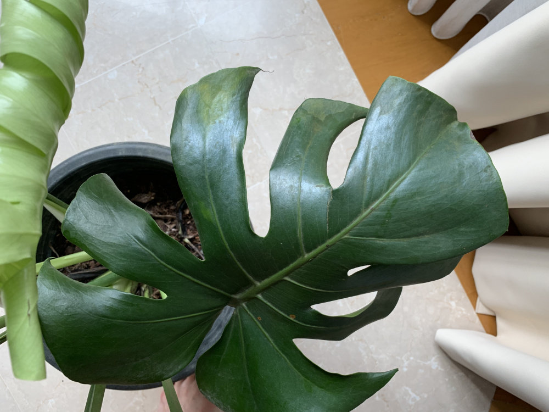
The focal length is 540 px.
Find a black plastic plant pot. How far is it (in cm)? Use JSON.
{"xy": [117, 170], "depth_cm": 68.8}
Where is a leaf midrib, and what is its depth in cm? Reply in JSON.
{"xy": [331, 240], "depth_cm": 48.0}
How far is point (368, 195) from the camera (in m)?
0.462
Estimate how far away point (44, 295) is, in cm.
44.8
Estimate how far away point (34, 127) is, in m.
0.412
